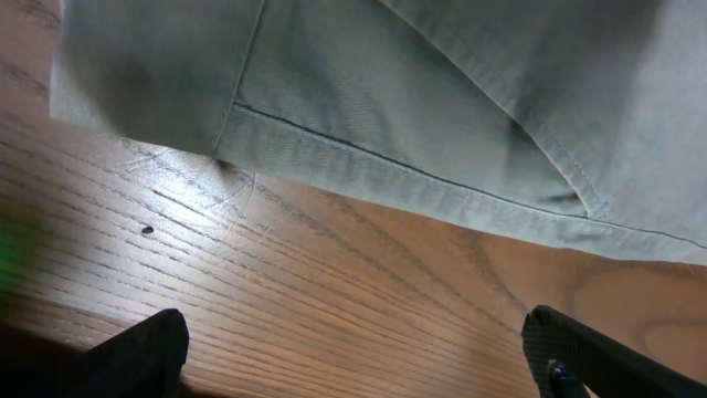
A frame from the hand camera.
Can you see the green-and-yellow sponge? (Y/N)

N

Range to the hem near (443,176)? (Use "not visible" if it's out of view.)

Approximately 134 millimeters

How far is the spot at (211,321) to the spot at (40,170)?

Approximately 84 millimeters

